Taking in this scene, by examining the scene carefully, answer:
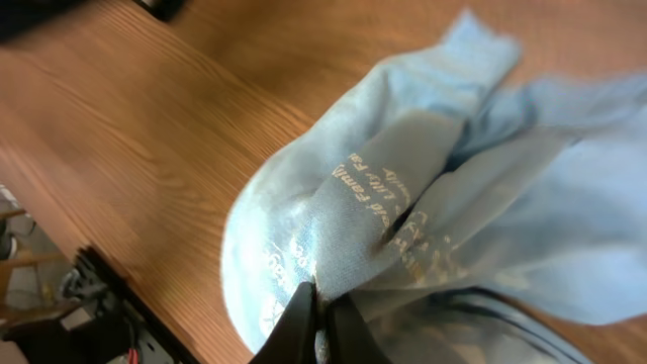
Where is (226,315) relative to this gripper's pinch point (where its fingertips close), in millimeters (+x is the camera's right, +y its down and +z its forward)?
(-123, 144, 337)

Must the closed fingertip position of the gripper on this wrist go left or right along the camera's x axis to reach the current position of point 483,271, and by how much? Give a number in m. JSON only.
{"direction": "right", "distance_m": 0.149}

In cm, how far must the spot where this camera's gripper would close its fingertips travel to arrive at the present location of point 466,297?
26.6

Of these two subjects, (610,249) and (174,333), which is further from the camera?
(174,333)

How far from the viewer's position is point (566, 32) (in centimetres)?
27.0

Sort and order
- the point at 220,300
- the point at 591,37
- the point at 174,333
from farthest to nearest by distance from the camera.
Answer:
1. the point at 174,333
2. the point at 220,300
3. the point at 591,37

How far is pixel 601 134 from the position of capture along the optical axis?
0.28 m

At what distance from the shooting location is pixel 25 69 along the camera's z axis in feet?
1.91

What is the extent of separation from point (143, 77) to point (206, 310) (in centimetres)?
34.2

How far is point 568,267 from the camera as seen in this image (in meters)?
0.28

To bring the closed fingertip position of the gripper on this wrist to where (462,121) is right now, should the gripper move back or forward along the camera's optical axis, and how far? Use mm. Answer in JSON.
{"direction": "forward", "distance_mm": 204}

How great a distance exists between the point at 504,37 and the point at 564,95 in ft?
0.23

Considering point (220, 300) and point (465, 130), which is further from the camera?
point (220, 300)

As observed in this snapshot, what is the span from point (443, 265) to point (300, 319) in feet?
0.82

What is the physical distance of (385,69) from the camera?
324mm

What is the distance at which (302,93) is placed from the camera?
36.9cm

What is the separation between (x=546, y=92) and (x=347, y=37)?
0.20m

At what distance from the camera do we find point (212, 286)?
43.8 centimetres

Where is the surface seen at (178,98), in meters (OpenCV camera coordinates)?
(-0.193, -0.111, 0.443)

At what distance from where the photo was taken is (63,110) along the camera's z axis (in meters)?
0.55

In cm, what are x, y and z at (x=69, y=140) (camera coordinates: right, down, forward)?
(-42.2, -6.8, 54.5)

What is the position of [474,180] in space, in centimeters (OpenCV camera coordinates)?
(13.3, 0.0, 28.3)

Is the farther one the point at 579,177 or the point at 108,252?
the point at 108,252

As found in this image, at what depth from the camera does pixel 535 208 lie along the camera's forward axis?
29.3cm

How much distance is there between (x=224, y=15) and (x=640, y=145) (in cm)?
44.1

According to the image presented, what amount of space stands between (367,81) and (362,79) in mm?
12

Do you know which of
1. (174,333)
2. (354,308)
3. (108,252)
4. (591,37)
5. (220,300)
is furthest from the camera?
(108,252)
